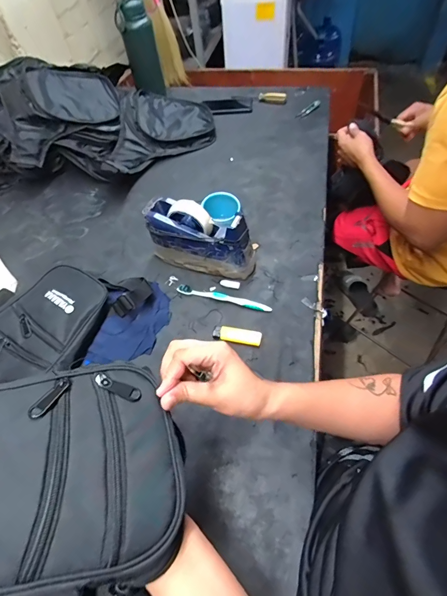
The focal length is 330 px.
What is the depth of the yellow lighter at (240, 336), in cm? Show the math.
Edges: (213, 331), (261, 339)
Real span across the view ≈ 8.3 cm
Span in pixels = √((261 - 213)² + (339 - 331)²) = 49 px
Depth = focal length × real span / span in pixels = 330 × 8.3 / 49 = 55.9 cm
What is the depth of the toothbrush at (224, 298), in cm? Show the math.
Edges: (177, 288), (271, 309)
Real span across the view ≈ 17.7 cm
Span in pixels = √((271 - 177)² + (309 - 288)²) = 96 px
Depth = focal length × real span / span in pixels = 330 × 17.7 / 96 = 60.8 cm
